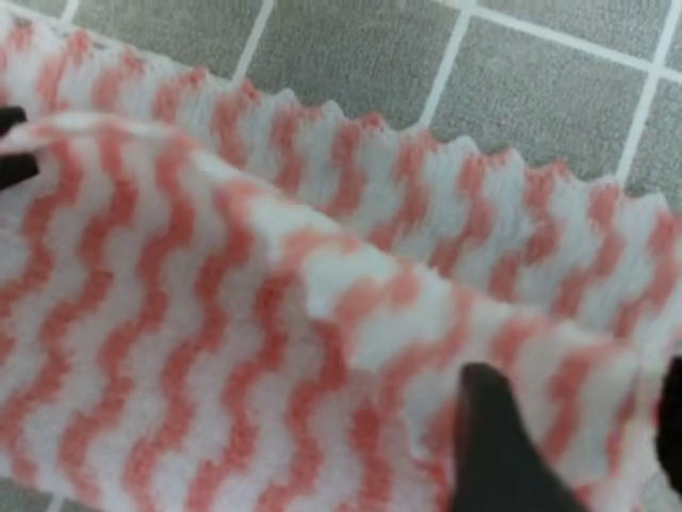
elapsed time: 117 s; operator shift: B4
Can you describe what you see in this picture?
A red and white cloth with wavy stripes and a zigzag edge lies partly folded over on a grey surface marked with white grid lines, with dark gripper parts at the edges of the view.

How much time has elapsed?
117 seconds have elapsed.

What distance is the point at column 352, row 53 from the camera at (cm)?
~16.8 centimeters

Is the spot at pixel column 180, row 496 less than 30 centimeters away from where the picture was taken? Answer yes or no.
yes

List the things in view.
A striped cloth, a grey gridded surface and dark gripper parts

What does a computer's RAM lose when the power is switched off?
The data stored in it

How far from the camera would you say the spot at pixel column 367, row 76 is (cm)?
~16.7 centimeters

What's the depth of the spot at pixel column 596, row 277 in this frame (cm)?
~15.6 centimeters

